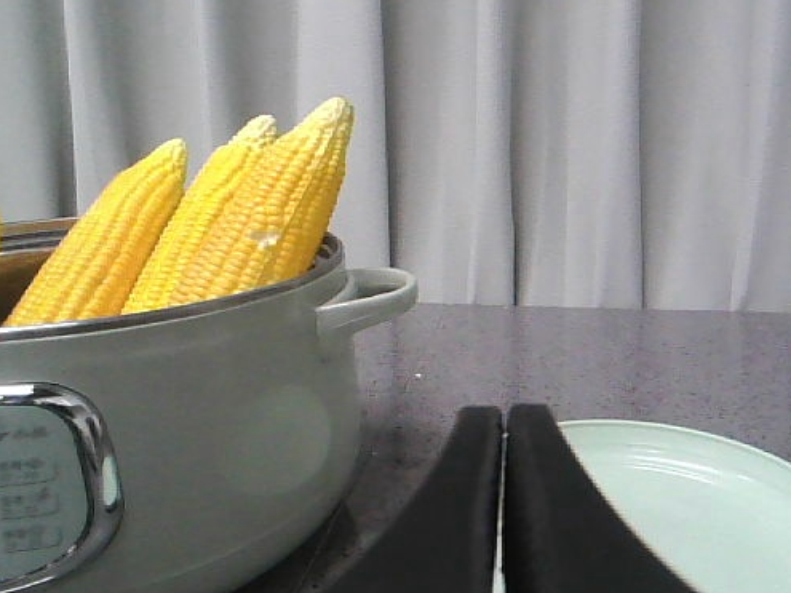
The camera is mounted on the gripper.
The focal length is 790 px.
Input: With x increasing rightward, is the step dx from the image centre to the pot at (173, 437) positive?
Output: no
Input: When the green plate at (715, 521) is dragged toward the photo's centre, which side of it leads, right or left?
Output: left
